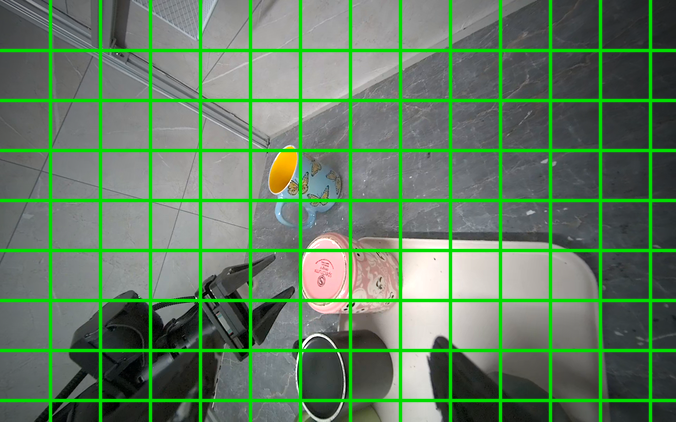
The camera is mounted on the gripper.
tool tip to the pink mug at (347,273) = 15.7 centimetres.
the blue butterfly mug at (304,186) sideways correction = Left: 2.8 centimetres.
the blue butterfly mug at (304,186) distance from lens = 40.3 centimetres.
